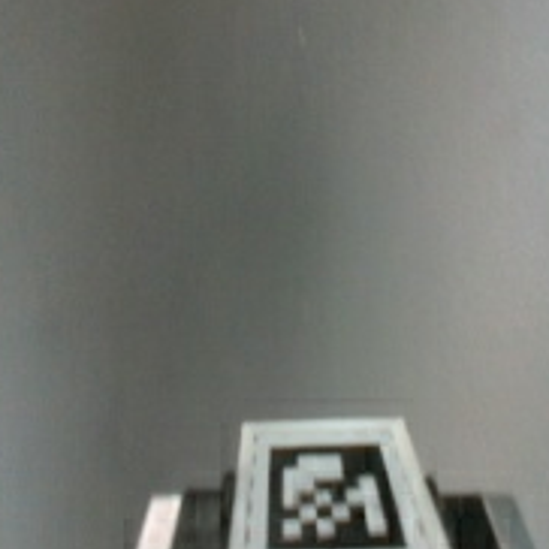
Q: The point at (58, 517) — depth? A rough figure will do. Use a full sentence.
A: The range from the camera to the point at (58, 517) is 0.18 metres.
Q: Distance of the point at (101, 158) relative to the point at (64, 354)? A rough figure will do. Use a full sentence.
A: The Euclidean distance from the point at (64, 354) to the point at (101, 158) measures 0.04 metres.
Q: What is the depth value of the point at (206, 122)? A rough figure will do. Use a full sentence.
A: The estimated depth of the point at (206, 122) from the camera is 0.16 metres.
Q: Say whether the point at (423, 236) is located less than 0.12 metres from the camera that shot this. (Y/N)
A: N
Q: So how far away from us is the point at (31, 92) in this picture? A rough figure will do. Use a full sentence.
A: From the lens, the point at (31, 92) is about 0.16 metres away.
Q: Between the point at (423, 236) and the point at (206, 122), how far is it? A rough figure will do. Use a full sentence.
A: The 3D distance between the point at (206, 122) and the point at (423, 236) comes to 0.08 metres.
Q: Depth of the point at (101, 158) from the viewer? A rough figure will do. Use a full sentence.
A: The point at (101, 158) has a depth from the camera of 0.16 metres.
